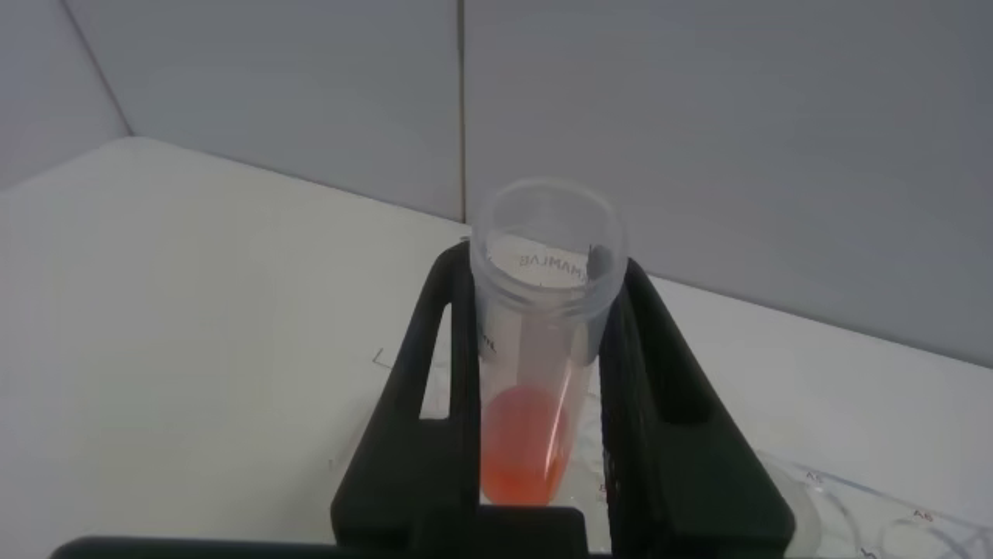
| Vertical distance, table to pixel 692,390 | 7.2 inches. |
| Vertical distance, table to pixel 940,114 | 5.9 inches. |
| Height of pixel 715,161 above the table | 3.9 inches. |
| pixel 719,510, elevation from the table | 7.4 inches. |
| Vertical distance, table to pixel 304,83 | 3.7 inches. |
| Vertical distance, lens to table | 10.0 inches. |
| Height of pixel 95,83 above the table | 2.4 inches. |
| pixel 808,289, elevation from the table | 0.8 inches. |
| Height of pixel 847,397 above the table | 0.0 inches. |
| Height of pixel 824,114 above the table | 5.5 inches. |
